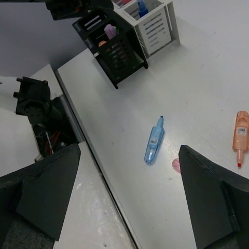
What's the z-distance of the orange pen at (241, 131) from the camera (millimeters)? Maybe 365 millimeters.
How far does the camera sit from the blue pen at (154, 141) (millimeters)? The blue pen at (154, 141) sits about 427 millimeters away.
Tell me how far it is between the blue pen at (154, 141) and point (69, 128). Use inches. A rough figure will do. They're about 10 inches apart.
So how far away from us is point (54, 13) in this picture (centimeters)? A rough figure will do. Its depth is about 38 centimeters.
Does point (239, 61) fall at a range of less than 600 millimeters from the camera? yes
